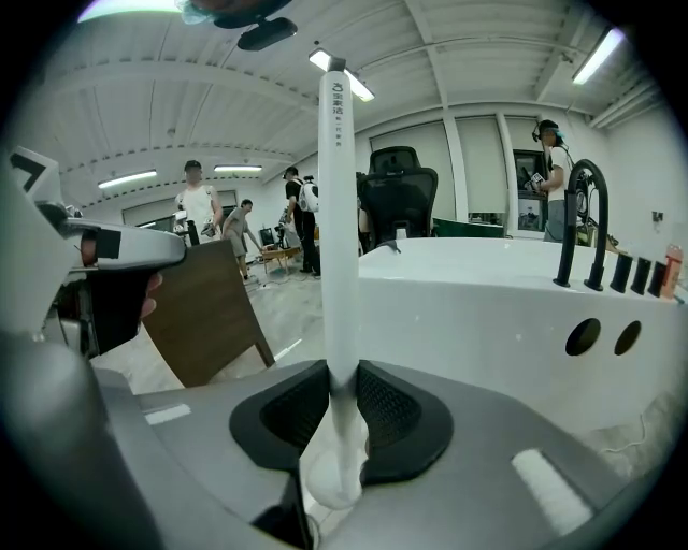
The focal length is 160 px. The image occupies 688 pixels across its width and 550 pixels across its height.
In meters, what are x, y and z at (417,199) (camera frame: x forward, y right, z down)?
(0.902, 0.462, -0.499)

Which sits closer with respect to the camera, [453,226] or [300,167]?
[453,226]

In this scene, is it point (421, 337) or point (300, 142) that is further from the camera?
point (300, 142)

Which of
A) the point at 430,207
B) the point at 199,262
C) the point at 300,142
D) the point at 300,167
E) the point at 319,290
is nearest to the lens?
the point at 199,262

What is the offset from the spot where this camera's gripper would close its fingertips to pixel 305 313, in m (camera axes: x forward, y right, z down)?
(1.308, -0.334, 0.255)

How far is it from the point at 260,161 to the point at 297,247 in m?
2.93

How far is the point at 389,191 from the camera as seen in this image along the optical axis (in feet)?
3.02

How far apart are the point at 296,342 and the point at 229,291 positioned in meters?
0.58

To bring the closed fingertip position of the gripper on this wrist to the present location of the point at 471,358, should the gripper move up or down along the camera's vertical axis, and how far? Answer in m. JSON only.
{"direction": "down", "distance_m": 0.136}

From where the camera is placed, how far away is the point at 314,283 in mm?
2175

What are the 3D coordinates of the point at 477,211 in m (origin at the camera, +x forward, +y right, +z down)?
(2.322, 2.439, -1.237)

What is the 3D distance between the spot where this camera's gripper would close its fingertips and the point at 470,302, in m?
0.31

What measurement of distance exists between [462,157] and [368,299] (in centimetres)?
339.5

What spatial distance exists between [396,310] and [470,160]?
3.47 meters

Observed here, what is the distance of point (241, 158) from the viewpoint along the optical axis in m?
2.83

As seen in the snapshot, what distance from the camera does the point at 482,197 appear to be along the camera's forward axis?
2.19 metres

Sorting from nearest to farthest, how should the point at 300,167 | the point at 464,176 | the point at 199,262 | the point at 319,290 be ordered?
1. the point at 199,262
2. the point at 319,290
3. the point at 464,176
4. the point at 300,167

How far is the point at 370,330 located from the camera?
0.45 m

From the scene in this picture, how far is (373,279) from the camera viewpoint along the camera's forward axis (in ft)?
1.28

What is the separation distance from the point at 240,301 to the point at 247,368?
0.46 metres

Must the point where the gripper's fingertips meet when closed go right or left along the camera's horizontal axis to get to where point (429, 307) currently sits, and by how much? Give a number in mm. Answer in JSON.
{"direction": "right", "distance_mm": 196}

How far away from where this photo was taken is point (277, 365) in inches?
33.23

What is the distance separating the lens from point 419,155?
2.50 metres

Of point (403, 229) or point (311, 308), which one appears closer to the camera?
point (403, 229)

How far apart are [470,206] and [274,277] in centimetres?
379.7

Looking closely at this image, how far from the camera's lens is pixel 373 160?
879 mm

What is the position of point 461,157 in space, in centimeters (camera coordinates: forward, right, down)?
(205.1, 205.6, -212.4)
